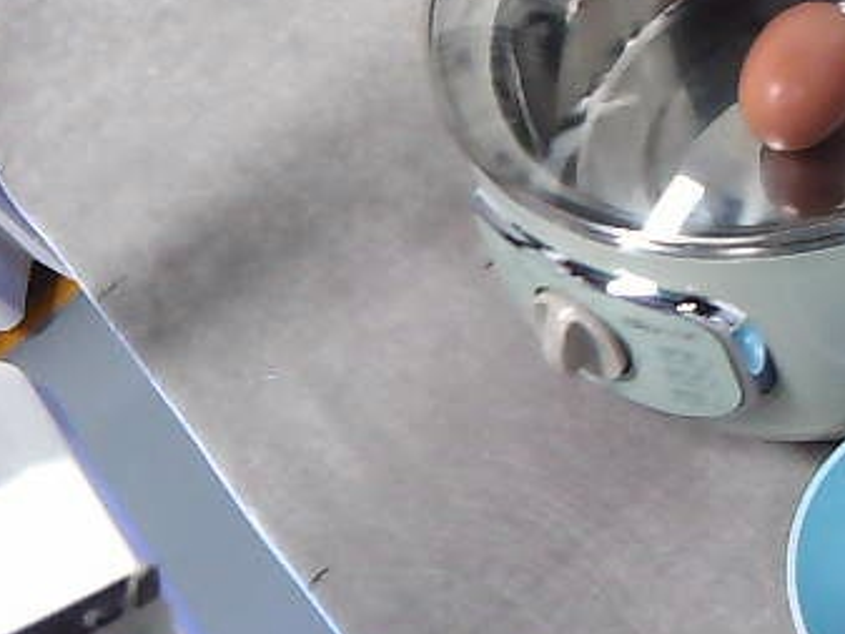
Is the brown egg at pixel 806,71 within a radius of 0.1 m around the gripper fingertips? Return a boolean.
Answer: false
